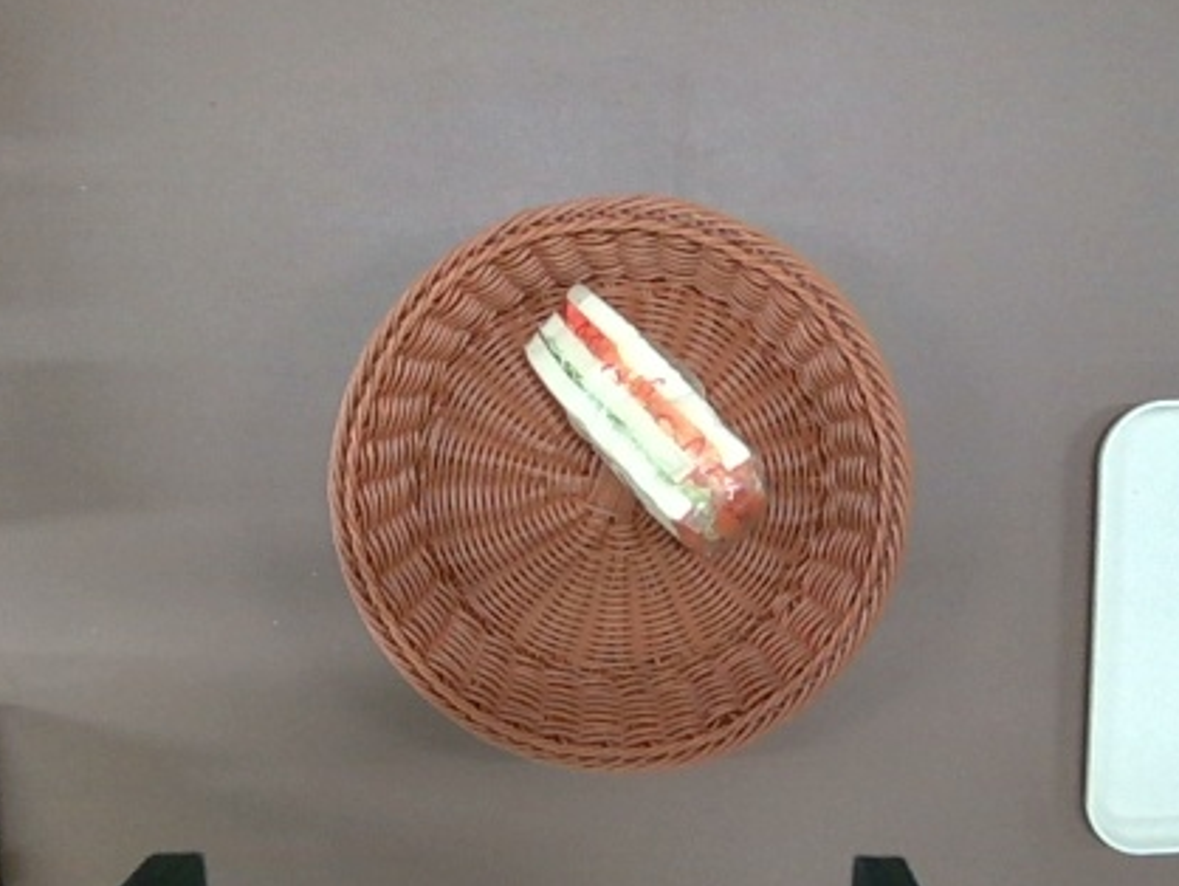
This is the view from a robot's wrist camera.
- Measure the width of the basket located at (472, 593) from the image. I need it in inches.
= 11.5
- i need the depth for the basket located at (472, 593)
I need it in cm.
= 60.2
